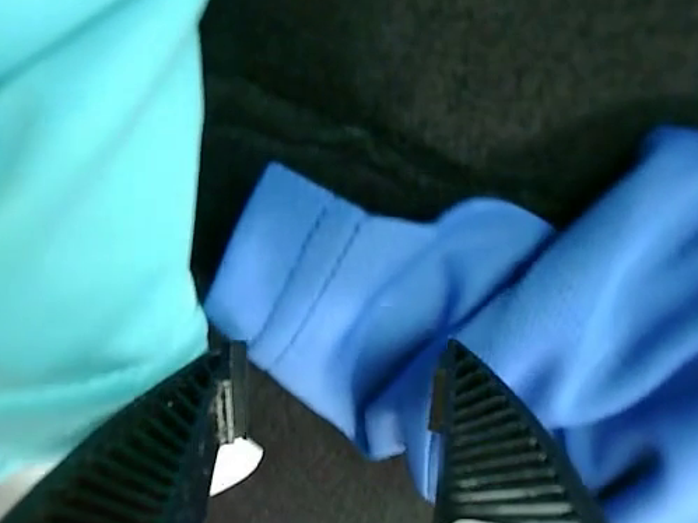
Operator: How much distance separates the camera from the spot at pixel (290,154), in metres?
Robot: About 0.138 m.
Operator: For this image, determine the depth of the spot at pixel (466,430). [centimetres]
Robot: Its depth is about 10.2 cm.
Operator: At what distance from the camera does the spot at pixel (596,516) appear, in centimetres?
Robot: Somewhere near 8.6 cm.
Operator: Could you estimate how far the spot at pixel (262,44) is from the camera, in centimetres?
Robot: I'd say 12.8 cm.
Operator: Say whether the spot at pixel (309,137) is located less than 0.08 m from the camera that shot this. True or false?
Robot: false
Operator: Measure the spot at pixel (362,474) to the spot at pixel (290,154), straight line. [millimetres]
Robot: They're about 92 mm apart.
